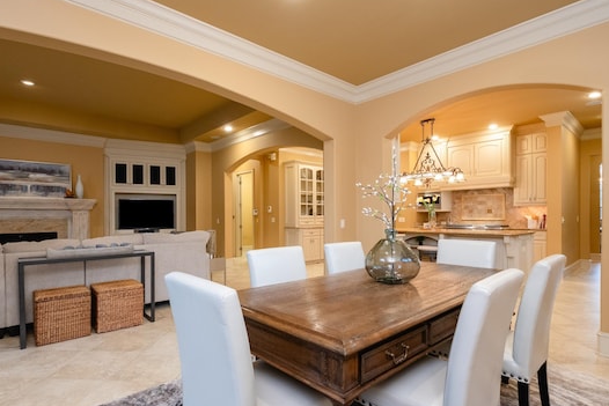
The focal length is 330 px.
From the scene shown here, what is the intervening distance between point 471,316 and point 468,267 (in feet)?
5.15

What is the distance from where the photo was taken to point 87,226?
252 inches

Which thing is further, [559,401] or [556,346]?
[556,346]

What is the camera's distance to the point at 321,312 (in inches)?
55.0

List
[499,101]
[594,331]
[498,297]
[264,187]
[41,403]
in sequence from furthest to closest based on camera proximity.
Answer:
1. [264,187]
2. [499,101]
3. [594,331]
4. [41,403]
5. [498,297]

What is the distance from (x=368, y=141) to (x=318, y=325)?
11.4 feet

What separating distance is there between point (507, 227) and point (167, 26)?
22.3 ft

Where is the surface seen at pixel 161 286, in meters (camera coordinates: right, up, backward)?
(-1.73, -1.01, -3.83)

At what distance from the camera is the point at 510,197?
272 inches

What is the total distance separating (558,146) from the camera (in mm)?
5933

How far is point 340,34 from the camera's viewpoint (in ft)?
10.3

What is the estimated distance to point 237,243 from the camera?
881 cm

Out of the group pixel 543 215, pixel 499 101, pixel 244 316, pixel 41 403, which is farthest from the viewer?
pixel 543 215

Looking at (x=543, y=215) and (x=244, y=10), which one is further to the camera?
(x=543, y=215)

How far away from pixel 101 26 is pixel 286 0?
1413 millimetres

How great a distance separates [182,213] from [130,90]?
331 cm

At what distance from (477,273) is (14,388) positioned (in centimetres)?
324

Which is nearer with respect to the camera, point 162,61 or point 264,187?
point 162,61

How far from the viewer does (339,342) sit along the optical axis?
3.53ft

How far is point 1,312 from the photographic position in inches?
112

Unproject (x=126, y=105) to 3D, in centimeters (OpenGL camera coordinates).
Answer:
(-314, 170, -574)

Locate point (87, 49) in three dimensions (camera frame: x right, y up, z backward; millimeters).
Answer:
(-1609, 1132, -2413)

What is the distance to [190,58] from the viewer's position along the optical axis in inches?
116
